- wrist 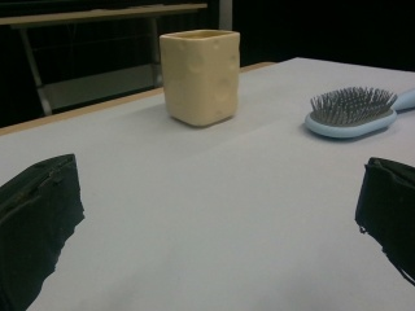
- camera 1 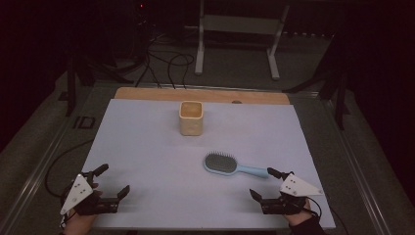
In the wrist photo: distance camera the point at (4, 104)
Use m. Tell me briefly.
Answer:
It's roughly 1.485 m from the lens.
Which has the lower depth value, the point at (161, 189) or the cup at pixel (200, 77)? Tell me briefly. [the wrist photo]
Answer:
The point at (161, 189) is nearer.
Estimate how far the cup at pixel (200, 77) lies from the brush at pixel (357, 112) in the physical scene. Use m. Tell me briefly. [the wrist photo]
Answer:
My estimate is 0.189 m.
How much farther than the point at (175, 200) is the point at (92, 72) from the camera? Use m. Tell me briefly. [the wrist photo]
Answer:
Roughly 1.503 m farther from the camera.
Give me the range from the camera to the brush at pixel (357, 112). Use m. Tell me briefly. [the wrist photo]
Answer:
Its depth is about 0.337 m.
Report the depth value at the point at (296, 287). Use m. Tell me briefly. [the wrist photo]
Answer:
Somewhere near 0.170 m.
